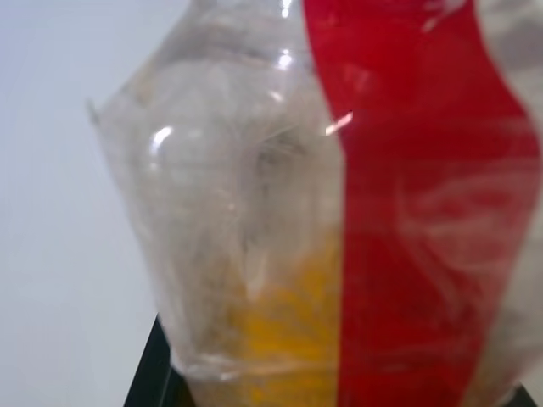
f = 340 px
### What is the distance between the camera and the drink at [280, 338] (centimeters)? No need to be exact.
8 cm

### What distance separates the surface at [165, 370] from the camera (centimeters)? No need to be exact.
6 cm

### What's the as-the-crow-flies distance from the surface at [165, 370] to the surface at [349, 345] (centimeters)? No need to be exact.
4 cm

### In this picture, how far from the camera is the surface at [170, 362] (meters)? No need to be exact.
0.06 m

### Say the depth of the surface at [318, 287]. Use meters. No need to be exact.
0.11 m

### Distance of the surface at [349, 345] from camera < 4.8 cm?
No

